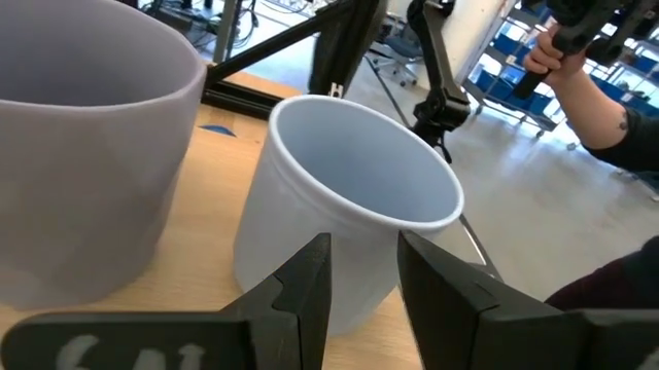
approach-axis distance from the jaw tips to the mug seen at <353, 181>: 79 millimeters
